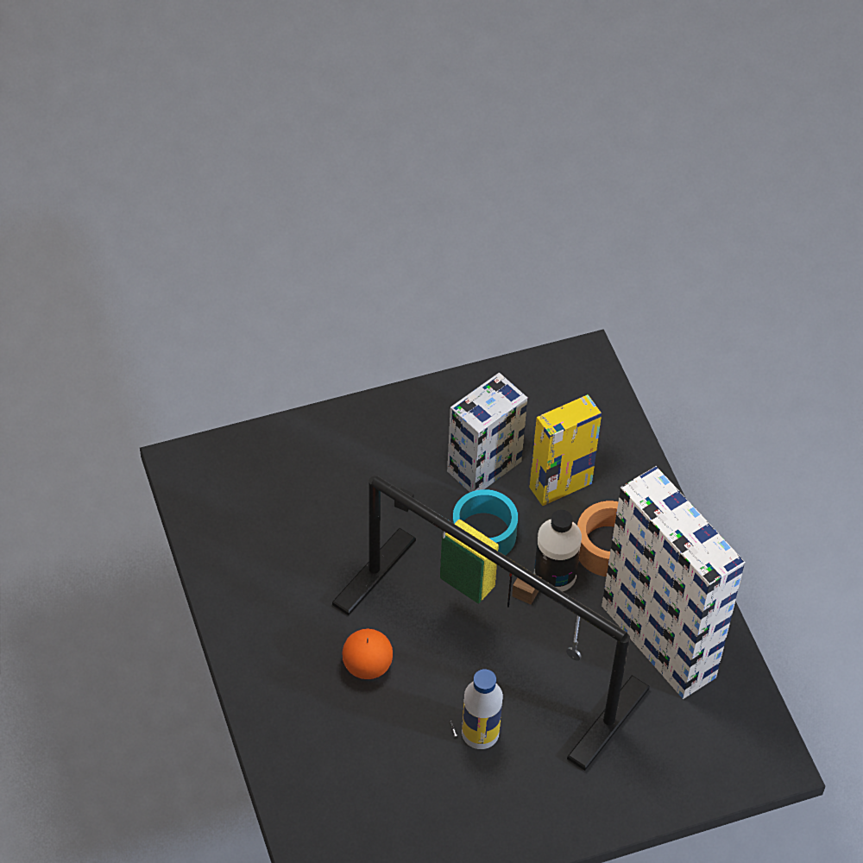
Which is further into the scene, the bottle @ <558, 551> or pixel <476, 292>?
pixel <476, 292>
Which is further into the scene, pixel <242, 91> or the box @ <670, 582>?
pixel <242, 91>
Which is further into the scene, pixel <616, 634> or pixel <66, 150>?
pixel <66, 150>
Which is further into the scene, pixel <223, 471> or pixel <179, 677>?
pixel <179, 677>
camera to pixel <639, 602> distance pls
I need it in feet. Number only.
10.3
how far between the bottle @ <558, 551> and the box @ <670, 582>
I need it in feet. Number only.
0.7
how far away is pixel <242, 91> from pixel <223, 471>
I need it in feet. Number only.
5.4
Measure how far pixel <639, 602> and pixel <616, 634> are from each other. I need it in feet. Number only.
0.6
